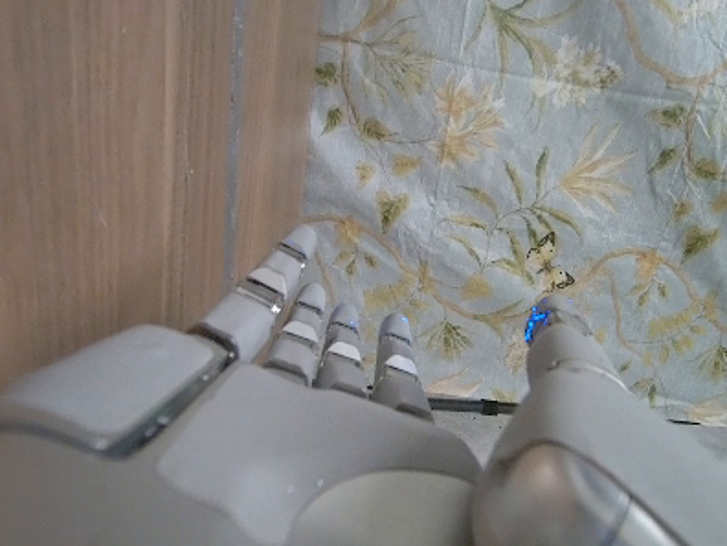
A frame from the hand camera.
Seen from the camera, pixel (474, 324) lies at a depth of 60.4 cm.
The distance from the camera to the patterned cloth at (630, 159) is 53.1 cm.
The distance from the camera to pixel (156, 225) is 20.8 cm.
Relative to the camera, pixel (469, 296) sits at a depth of 59.2 cm.
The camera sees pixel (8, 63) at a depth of 12.2 cm.
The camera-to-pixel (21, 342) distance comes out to 13.5 cm.
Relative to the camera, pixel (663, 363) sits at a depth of 61.3 cm.
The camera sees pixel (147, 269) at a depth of 20.3 cm.
